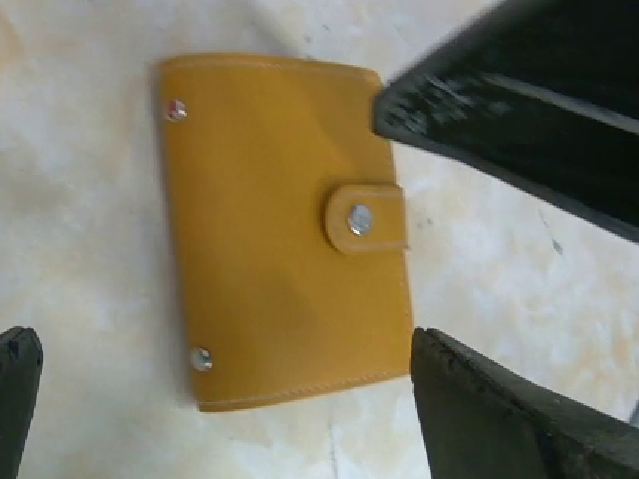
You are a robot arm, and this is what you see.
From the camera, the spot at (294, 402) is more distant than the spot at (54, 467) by 4.7 cm.
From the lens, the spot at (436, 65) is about 16.6 cm away.
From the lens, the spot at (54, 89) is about 17.6 cm away.
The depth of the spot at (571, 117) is 15.2 cm.
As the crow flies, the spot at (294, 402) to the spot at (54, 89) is 12.2 cm.
